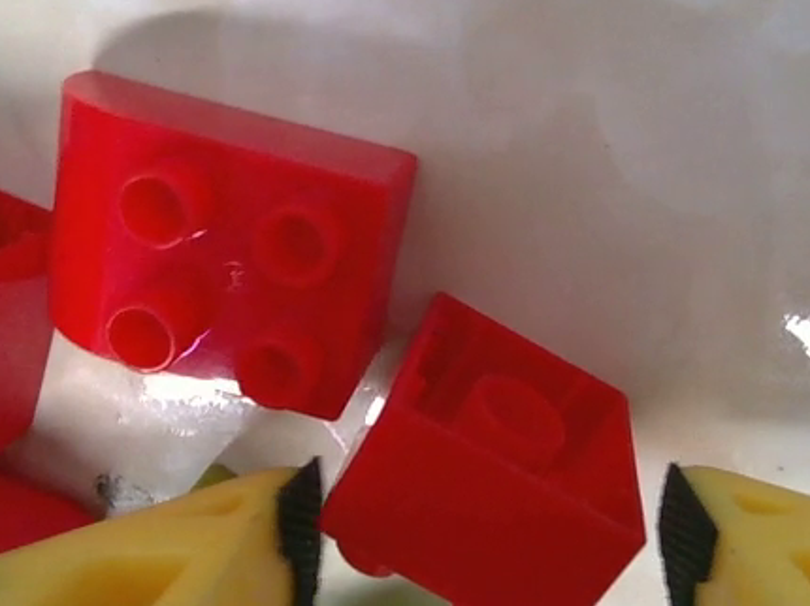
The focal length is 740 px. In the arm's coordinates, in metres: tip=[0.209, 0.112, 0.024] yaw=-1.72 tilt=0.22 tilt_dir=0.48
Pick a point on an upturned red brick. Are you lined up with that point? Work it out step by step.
Upturned red brick: pixel (486, 469)
Going straight down, the gripper lands at: (491, 502)
Offset right in the picture ≈ 0.000 m
Offset up in the picture ≈ 0.011 m
Picture right, in the arm's axes = (cos(yaw), sin(yaw)) = (cos(-1.72), sin(-1.72)) = (-0.149, -0.989)
Picture up, in the arm's axes = (-sin(yaw), cos(yaw)) = (0.989, -0.149)
Move = offset right × picture right + offset up × picture up = 0.000 × (-0.149, -0.989) + 0.011 × (0.989, -0.149) = (0.011, -0.002) m
Goal = tip + move = (0.209, 0.112) + (0.011, -0.002) = (0.220, 0.110) m
Distance to move = √(0.011² + (-0.002)²) = 0.011 m
Lined up (within 0.02 m)? 0.011 < 0.02, so yes
